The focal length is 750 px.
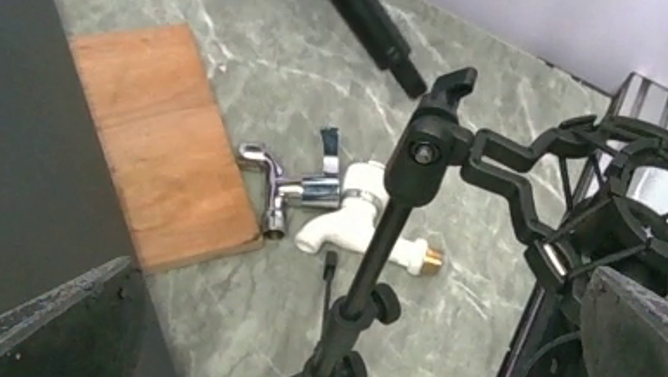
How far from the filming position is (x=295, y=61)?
26.37 inches

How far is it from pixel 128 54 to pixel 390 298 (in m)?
0.35

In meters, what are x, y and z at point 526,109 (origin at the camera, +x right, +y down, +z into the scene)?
(0.181, -0.073, 0.687)

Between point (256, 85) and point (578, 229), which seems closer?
point (578, 229)

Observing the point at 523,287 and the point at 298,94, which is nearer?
the point at 523,287

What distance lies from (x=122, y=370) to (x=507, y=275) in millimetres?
479

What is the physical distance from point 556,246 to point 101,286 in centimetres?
15.2

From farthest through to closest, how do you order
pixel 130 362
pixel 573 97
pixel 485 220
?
pixel 573 97
pixel 485 220
pixel 130 362

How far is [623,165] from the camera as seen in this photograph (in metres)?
0.24

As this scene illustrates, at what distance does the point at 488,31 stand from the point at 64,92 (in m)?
0.44

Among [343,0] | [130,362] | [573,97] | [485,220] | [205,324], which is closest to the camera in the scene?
[130,362]

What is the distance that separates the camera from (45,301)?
12.1cm

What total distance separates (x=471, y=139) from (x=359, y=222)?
315 millimetres

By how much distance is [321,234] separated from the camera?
55.6cm

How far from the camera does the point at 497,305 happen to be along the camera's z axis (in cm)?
56.7

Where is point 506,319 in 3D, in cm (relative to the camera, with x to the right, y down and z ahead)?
(13.2, 10.0, 56.2)

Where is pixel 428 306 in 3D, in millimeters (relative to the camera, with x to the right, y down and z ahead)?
(71, 89, 556)

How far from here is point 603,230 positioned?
23.2 centimetres

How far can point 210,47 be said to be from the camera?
661 millimetres

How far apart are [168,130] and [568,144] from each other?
1.283 ft

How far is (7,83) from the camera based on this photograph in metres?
0.42

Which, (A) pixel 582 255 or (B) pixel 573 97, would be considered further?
(B) pixel 573 97

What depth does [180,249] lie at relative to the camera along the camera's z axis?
0.54 m
